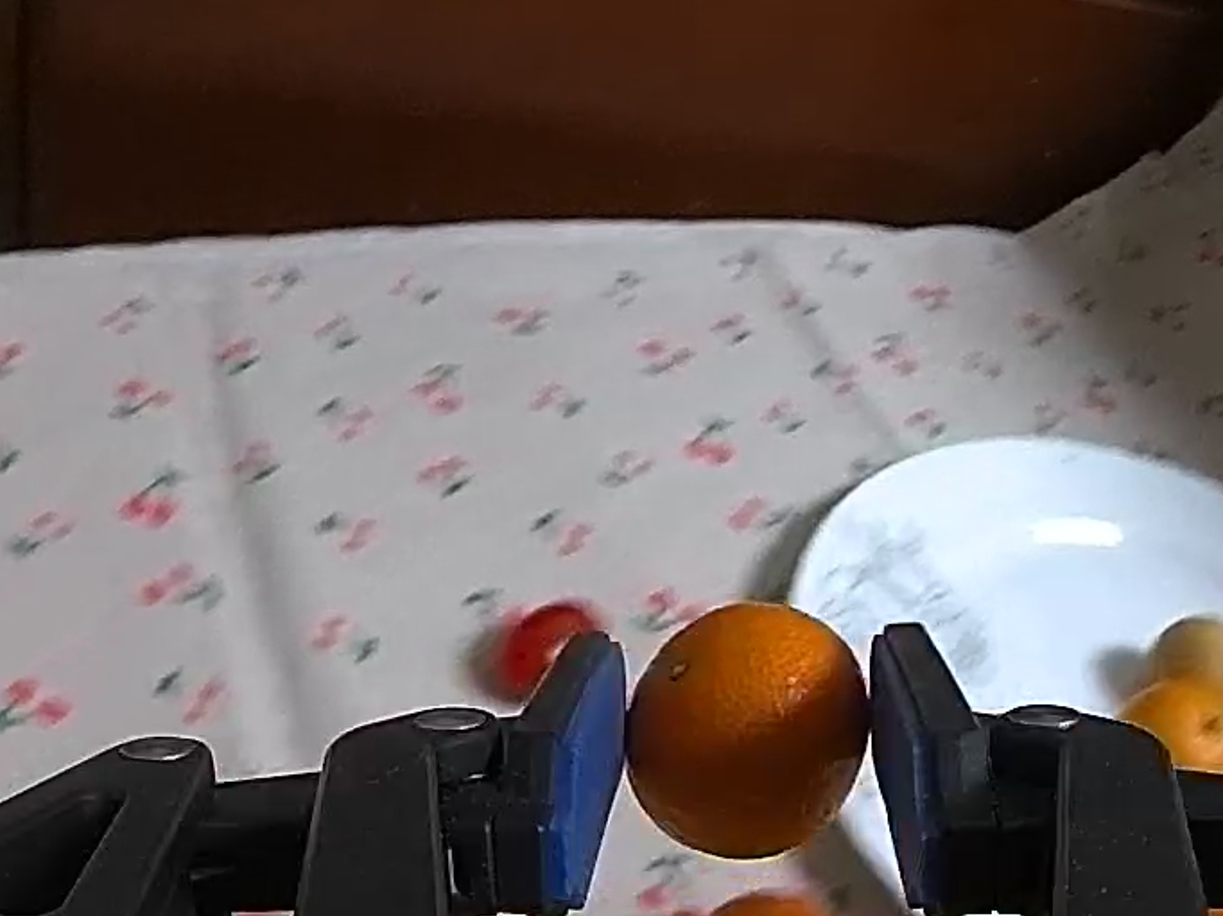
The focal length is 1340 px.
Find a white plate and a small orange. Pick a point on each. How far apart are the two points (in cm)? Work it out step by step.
White plate: at (1039, 560), depth ≈ 37.2 cm
Small orange: at (750, 707), depth ≈ 13.4 cm
Offset in the image plane ≈ 8.4 cm
Depth offset = 37.2 − 13.4 = 23.8 cm
Distance = √(offset in the image plane² + depth offset²) = √(8.4² + 23.8²) = 25.2 cm
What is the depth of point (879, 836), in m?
0.268
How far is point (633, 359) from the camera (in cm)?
39.6
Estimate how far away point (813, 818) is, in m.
0.137
